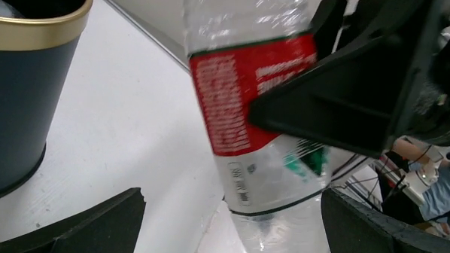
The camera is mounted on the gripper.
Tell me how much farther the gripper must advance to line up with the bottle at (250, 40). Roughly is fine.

6 centimeters

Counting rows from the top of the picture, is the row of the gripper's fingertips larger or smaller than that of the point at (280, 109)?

larger

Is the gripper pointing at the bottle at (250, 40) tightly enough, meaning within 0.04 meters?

no

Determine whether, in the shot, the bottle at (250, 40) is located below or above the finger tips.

above

